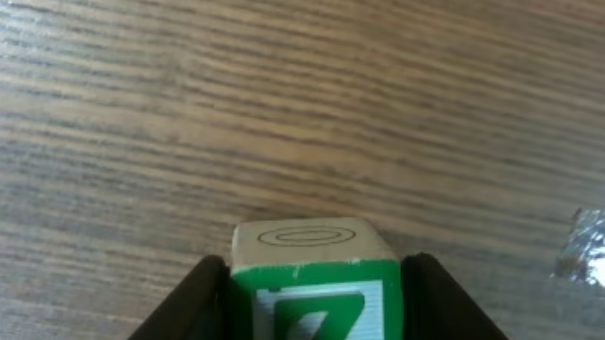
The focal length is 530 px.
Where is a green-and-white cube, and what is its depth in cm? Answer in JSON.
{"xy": [316, 290], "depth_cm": 8.3}
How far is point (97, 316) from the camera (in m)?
0.118
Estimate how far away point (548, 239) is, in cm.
12.9
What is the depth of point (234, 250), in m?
0.096
